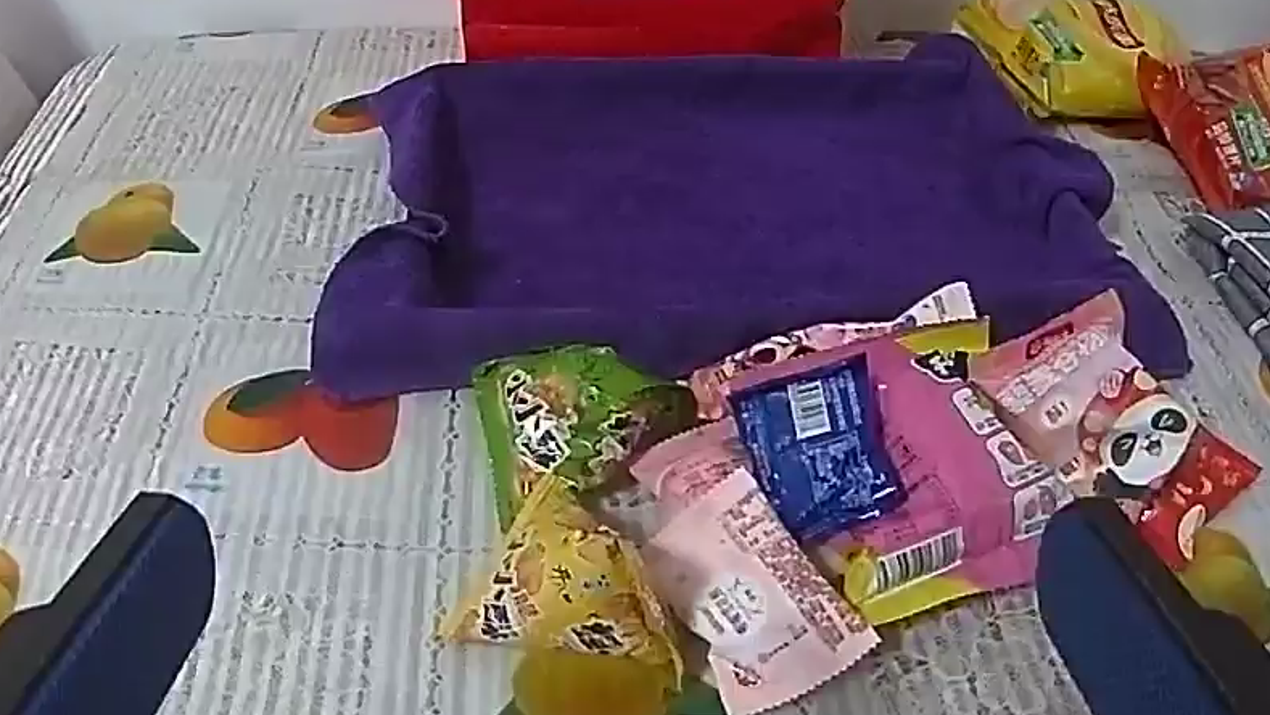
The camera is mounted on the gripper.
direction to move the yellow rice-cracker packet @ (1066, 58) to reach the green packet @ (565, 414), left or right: left
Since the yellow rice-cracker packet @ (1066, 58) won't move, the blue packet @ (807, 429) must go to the right in the image to meet it.
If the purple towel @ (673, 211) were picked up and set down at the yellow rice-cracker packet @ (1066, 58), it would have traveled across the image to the right.
